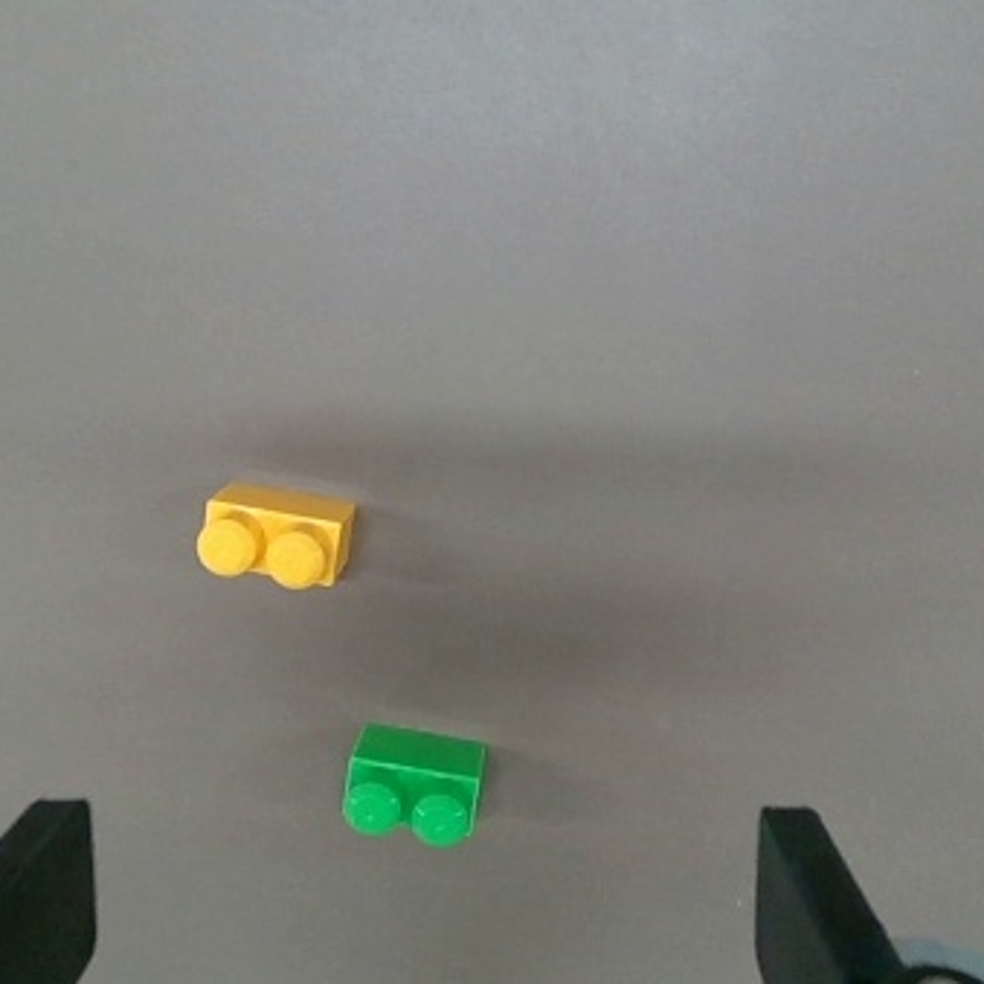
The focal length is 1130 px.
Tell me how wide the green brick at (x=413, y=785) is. ~6.4cm
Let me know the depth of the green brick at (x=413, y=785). ~52.7cm
